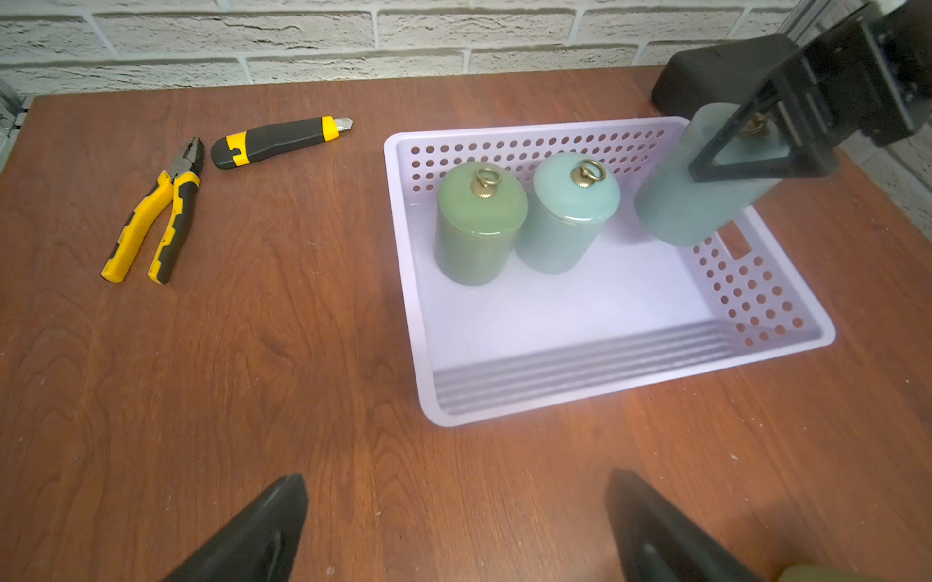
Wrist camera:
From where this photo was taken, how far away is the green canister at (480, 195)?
About 0.27 m from the camera.
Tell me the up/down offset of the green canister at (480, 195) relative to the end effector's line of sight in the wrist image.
Looks like 0.04 m up.
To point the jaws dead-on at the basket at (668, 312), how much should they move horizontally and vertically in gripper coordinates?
Shift 0.22 m right and 0.08 m down.
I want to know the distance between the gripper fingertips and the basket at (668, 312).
Approximately 0.34 m.
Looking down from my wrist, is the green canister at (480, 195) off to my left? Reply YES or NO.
NO
